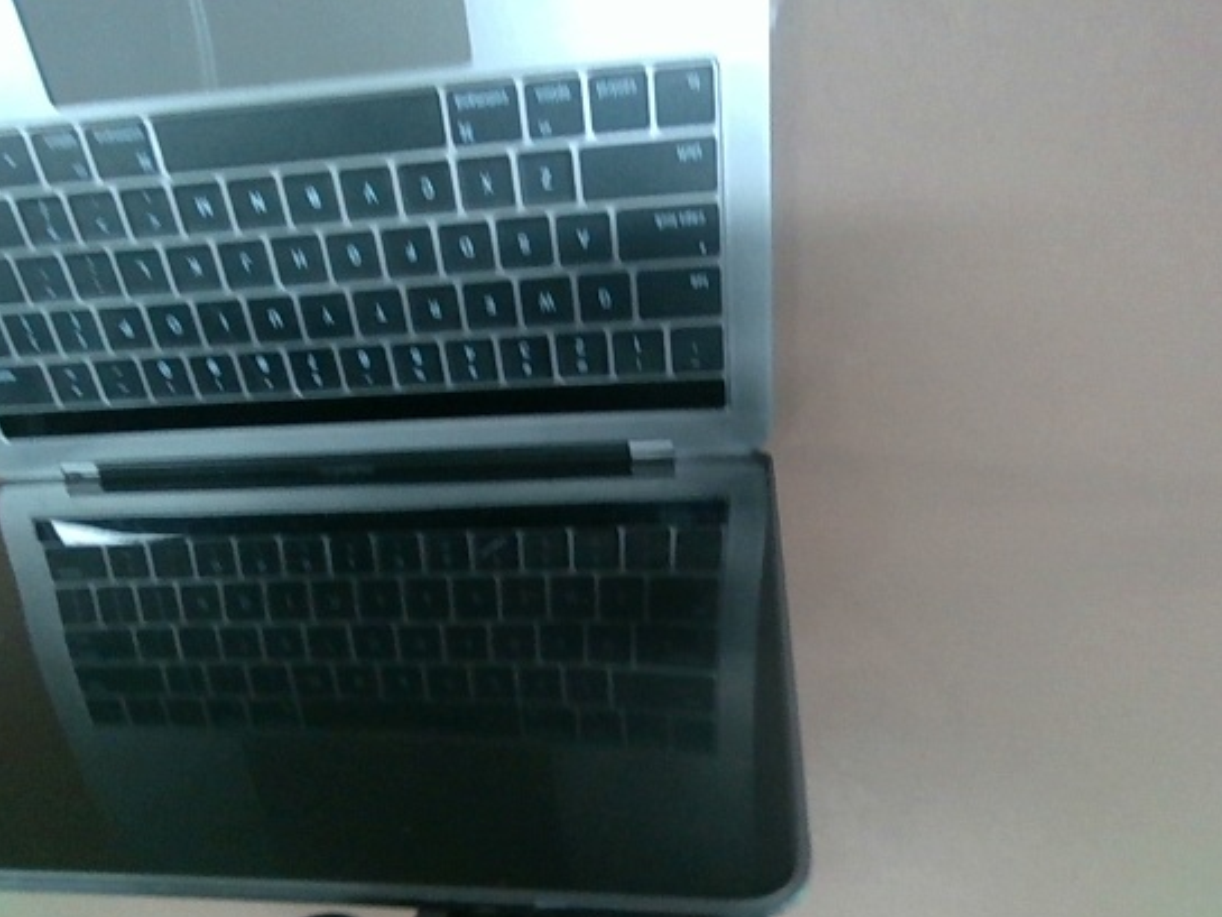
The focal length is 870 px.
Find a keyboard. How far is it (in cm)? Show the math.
Pixel: (496, 245)
Opposite edges: (308, 101), (323, 419)
Size in pixels = √((323 − 308)² + (419 − 101)²) = 318 px
Actual size ≈ 10.2 cm
Distance = focal length × actual size / size in pixels = 870 × 10.2 / 318 = 27.9 cm
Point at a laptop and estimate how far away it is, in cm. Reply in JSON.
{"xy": [346, 328], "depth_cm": 29.1}
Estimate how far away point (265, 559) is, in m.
0.245
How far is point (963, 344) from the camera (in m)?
0.278
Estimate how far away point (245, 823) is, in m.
0.135
